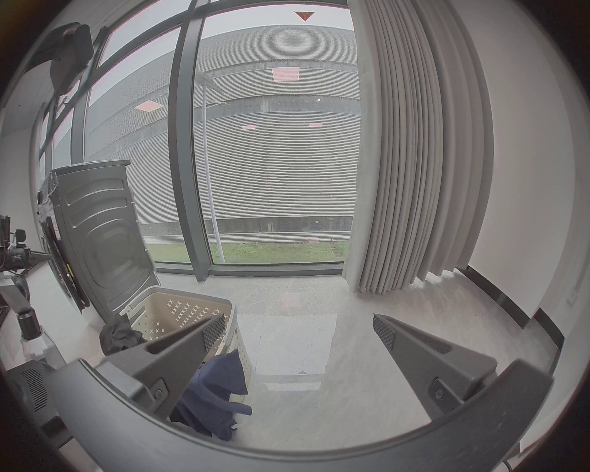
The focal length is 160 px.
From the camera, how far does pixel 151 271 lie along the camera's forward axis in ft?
2.163

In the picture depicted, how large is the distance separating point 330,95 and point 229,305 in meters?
1.127

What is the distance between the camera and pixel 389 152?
61.0 cm

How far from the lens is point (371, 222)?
727 mm

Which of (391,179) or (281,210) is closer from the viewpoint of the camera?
(391,179)

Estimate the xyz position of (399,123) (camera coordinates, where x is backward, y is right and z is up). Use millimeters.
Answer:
(-549, 468, 509)

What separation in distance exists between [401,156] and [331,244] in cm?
69.5

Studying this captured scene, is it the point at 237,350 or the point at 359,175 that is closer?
the point at 237,350

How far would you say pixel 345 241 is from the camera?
1.092 metres

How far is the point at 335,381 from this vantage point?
0.453 metres

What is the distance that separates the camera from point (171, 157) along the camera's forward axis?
69.8 centimetres

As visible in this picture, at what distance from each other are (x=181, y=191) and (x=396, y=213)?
3.779ft

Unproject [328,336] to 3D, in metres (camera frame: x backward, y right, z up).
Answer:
(-0.651, 0.148, -0.458)

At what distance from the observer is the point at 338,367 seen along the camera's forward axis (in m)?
0.509

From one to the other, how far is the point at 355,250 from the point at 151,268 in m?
1.112

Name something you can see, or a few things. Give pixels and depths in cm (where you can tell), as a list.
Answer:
- basket (178, 310): 47.0 cm
- navy garment (215, 394)

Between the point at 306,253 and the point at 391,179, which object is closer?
the point at 391,179

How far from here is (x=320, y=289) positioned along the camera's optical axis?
954 mm
